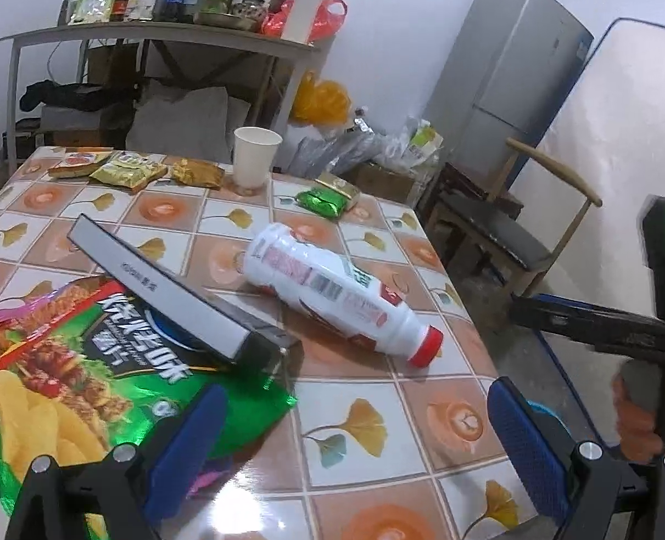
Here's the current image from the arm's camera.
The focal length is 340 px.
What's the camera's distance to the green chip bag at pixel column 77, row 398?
~12.6 cm

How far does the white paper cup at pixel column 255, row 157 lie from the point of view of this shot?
~48.5 cm

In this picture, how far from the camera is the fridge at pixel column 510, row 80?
~151.6 cm

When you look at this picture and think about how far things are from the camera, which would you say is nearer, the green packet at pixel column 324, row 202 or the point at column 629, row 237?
the green packet at pixel column 324, row 202

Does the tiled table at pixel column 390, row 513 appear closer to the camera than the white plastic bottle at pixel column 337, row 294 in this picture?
yes

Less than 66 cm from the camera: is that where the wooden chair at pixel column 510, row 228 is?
no

